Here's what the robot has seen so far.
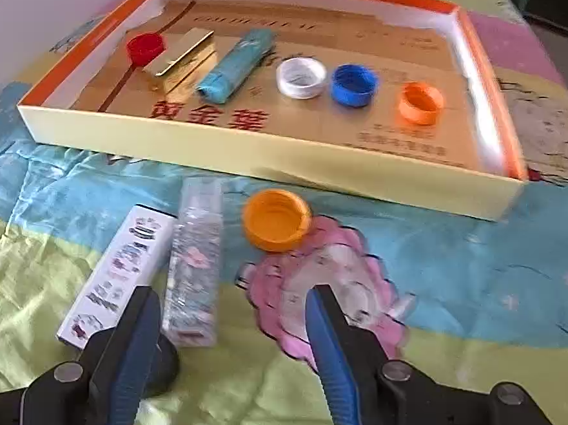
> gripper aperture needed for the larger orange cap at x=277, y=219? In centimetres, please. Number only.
3.3
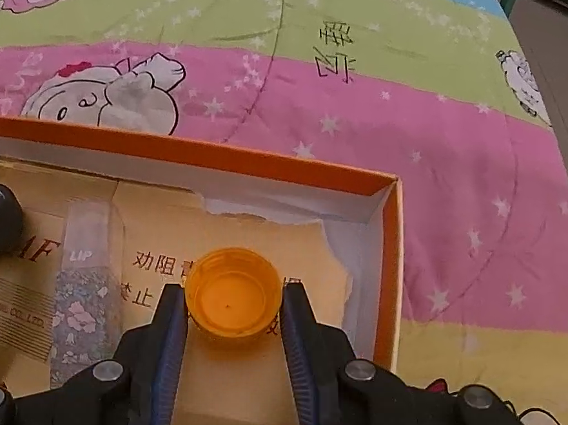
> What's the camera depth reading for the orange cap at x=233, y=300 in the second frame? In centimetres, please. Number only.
11.9
